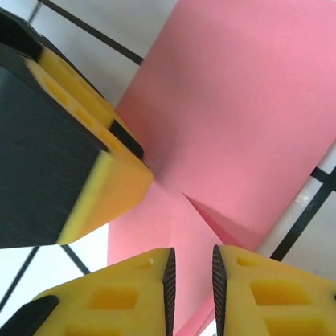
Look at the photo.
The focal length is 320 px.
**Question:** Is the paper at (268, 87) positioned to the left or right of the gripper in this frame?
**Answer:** right

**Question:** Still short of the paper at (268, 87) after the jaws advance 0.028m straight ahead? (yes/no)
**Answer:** Yes.

